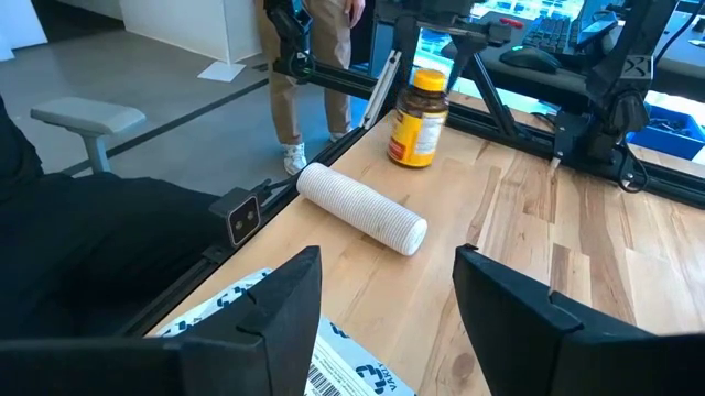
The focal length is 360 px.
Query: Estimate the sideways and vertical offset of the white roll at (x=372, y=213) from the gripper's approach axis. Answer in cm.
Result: Right 0.4 centimeters; down 9.9 centimeters.
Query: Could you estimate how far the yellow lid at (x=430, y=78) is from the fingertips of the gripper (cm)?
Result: 41.5 centimeters.
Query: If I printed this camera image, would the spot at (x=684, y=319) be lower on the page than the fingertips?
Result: Yes.
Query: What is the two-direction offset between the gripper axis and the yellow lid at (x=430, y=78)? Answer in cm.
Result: Right 8.3 centimeters; up 3.9 centimeters.
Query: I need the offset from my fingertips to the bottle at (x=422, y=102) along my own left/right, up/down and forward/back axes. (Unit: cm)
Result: Right 7.4 centimeters; up 0.8 centimeters; forward 39.9 centimeters.
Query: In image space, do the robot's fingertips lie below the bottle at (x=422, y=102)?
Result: Yes.
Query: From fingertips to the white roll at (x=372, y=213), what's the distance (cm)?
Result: 28.6 centimeters.
